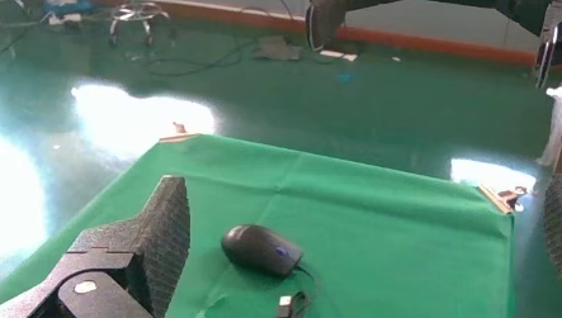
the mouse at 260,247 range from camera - 0.659 metres.
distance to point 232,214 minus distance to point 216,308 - 0.140 metres.
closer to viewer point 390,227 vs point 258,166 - Point 390,227.
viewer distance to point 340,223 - 0.736 metres.
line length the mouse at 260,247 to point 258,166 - 0.212 metres.
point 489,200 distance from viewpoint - 0.779 metres.
